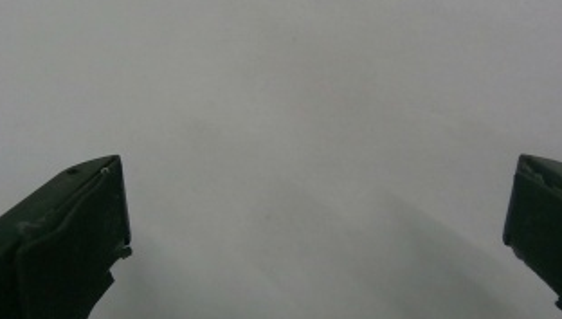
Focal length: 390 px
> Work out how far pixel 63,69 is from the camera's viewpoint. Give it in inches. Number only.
6.4
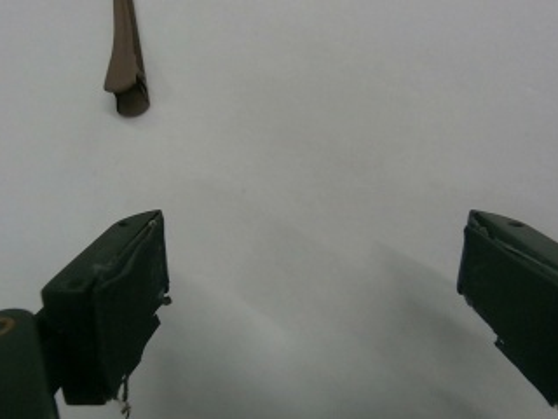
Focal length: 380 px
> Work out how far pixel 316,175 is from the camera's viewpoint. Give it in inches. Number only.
5.5
